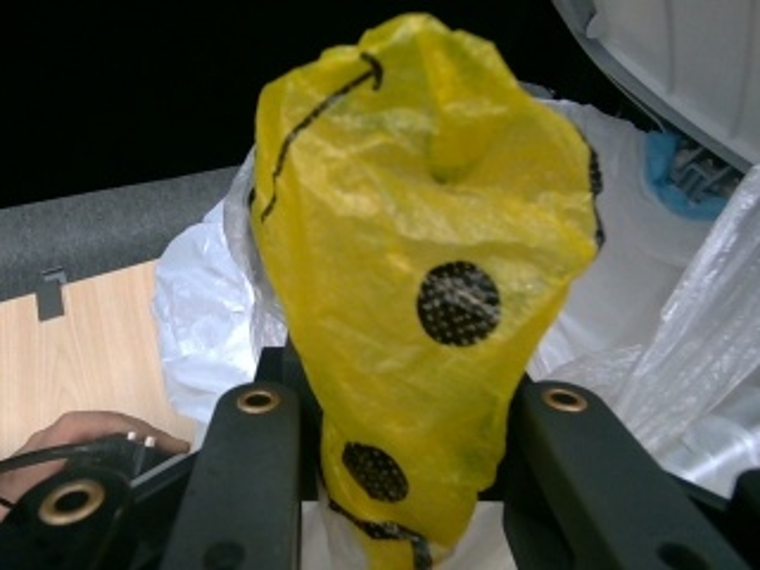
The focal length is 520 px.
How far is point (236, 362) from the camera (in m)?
0.182
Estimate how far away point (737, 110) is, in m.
0.192
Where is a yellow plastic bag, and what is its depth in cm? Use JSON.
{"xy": [423, 224], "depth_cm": 6.2}
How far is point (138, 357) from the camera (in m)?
0.440
